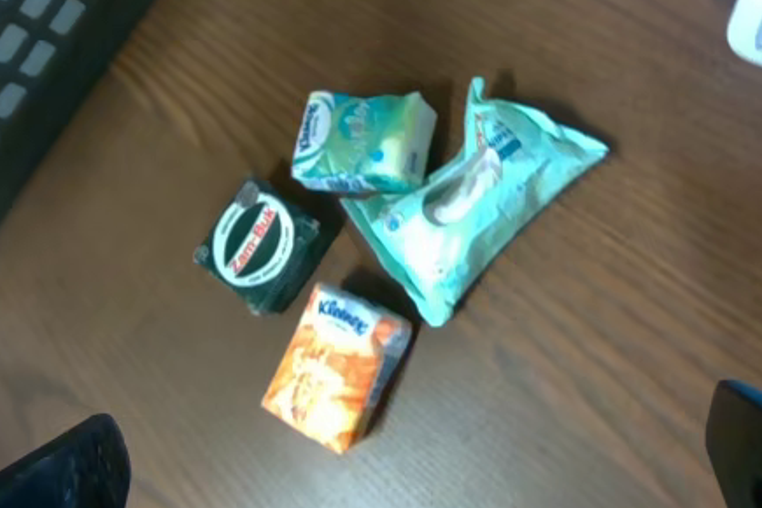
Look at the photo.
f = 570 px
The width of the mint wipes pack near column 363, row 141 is 5.1 cm.
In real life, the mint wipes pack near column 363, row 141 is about 7.2 cm long.
